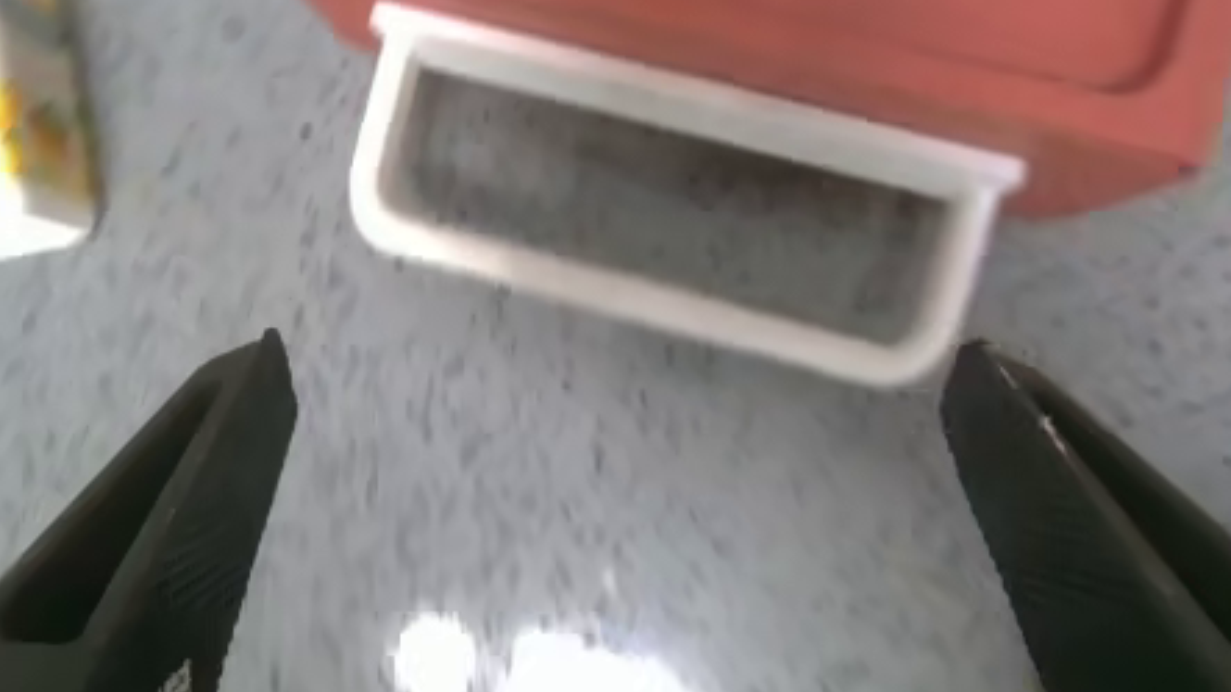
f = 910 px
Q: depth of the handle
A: Roughly 0.200 m.
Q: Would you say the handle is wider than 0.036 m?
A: yes
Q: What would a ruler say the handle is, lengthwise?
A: Maybe 0.149 m.
